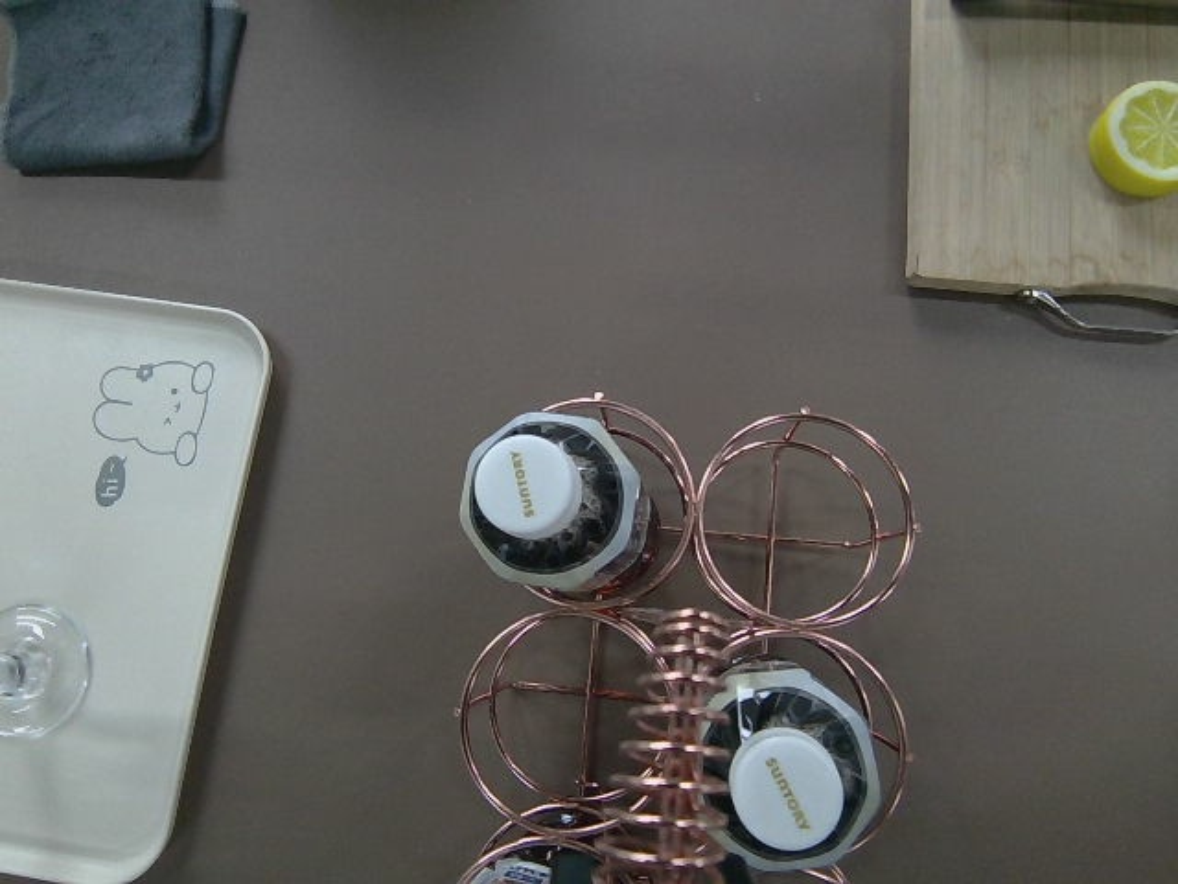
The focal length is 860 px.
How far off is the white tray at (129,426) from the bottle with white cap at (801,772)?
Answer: Best guess: 40.1 cm.
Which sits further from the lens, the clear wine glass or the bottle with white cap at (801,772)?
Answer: I think the clear wine glass.
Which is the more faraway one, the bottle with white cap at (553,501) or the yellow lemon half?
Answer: The yellow lemon half, I'd say.
